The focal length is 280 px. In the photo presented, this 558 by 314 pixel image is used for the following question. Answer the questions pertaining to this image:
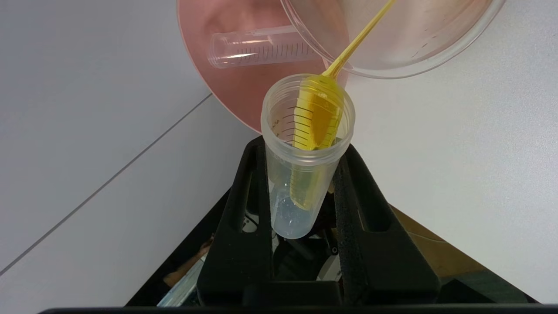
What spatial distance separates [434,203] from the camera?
314mm

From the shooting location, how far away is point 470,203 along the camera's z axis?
0.281 metres

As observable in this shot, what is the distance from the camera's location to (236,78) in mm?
284

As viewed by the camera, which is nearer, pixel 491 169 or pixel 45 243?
pixel 491 169

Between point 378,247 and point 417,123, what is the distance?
213 millimetres

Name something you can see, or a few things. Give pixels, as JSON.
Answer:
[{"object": "thin yellow stream", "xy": [357, 41]}, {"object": "empty clear tube", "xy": [261, 48]}]

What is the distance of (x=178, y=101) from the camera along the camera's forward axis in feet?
1.277

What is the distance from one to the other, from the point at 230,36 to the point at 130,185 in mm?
271

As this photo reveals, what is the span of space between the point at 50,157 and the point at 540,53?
1.307 ft

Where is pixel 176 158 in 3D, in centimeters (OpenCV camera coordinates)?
(-16.5, 0.6, 46.3)

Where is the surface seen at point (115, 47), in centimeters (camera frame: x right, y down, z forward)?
(-15.3, -10.3, 26.6)

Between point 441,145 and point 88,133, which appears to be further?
point 88,133

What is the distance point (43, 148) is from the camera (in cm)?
26.4

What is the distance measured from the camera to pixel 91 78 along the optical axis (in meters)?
0.264

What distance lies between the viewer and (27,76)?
0.721 ft

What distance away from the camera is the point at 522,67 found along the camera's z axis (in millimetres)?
174

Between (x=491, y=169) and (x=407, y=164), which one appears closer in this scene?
(x=491, y=169)

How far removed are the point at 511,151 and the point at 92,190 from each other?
43.2 centimetres
